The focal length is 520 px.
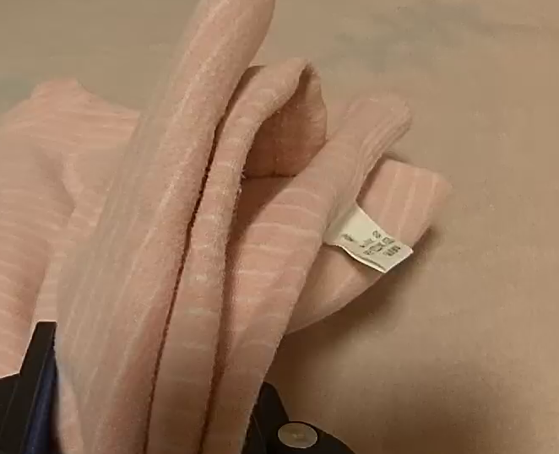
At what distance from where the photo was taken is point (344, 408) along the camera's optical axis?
0.15 m

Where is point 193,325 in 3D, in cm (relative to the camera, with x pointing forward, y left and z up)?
(7.8, 1.3, -1.5)

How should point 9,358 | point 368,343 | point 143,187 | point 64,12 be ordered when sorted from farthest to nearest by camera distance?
point 64,12 > point 368,343 > point 9,358 > point 143,187

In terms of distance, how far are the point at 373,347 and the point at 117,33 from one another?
0.26m

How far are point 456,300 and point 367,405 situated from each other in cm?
4.5

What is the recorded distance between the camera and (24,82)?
292mm

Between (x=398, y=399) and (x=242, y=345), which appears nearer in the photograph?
(x=242, y=345)

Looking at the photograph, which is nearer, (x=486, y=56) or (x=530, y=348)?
(x=530, y=348)

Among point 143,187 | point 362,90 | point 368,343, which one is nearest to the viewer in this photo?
point 143,187

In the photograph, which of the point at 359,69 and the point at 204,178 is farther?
the point at 359,69

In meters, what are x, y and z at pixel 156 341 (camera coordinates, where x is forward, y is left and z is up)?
(0.077, 0.018, -0.018)

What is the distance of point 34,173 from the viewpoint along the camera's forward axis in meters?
0.17

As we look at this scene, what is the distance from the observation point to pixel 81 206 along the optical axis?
0.542 ft

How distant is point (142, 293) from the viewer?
7.7cm

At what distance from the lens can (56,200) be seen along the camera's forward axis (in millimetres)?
163

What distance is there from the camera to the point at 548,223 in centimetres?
17.5

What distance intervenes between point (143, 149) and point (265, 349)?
1.59 inches

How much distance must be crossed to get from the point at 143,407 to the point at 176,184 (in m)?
0.04

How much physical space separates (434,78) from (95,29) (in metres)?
0.23

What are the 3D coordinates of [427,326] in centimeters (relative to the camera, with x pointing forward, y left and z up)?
(15.9, -4.8, -3.1)

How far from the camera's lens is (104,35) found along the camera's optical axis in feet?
1.02

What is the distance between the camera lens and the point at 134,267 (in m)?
0.08

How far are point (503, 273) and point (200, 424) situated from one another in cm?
12.7
